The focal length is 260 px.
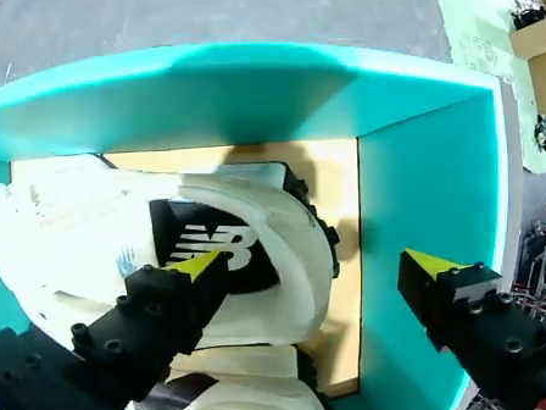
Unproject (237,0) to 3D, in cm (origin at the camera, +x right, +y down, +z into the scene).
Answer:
(-19.4, -85.1, 84.7)

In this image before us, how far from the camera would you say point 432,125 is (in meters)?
0.103

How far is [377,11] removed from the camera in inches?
35.74

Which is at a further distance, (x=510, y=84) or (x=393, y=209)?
(x=510, y=84)

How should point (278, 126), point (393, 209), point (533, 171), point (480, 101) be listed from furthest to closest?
point (533, 171)
point (393, 209)
point (278, 126)
point (480, 101)

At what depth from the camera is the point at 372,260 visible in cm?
19.2

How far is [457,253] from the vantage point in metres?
0.096

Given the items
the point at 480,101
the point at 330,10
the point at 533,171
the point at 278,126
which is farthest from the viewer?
the point at 533,171

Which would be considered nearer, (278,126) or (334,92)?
(334,92)

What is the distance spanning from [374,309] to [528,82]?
2195mm

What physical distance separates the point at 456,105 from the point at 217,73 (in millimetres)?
97

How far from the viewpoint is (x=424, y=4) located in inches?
36.09

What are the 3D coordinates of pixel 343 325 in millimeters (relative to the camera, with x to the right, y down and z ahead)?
(61, 117, 221)

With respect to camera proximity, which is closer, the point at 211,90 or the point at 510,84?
the point at 211,90

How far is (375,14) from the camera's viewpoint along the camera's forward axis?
0.910 meters

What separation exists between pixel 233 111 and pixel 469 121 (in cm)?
9.8

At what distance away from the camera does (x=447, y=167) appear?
0.097 meters

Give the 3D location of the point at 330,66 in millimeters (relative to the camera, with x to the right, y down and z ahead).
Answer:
(14, -36, 59)

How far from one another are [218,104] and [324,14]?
1.155 meters

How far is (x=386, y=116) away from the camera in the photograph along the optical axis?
0.380 ft

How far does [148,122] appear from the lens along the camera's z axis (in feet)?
0.335

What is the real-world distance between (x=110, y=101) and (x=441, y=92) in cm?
11.7

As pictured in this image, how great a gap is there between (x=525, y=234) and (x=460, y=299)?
2071mm
